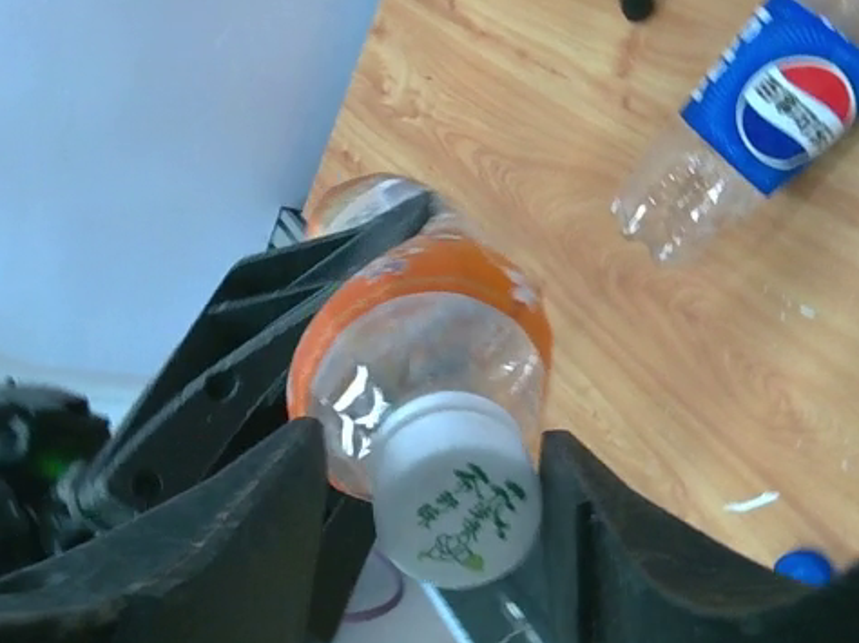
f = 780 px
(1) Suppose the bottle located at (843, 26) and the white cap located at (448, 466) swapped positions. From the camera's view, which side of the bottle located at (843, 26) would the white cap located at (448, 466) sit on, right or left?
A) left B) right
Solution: B
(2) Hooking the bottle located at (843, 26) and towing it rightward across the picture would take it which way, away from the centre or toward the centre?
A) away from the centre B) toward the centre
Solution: A
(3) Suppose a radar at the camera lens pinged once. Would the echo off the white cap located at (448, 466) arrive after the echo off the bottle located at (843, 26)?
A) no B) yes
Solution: A
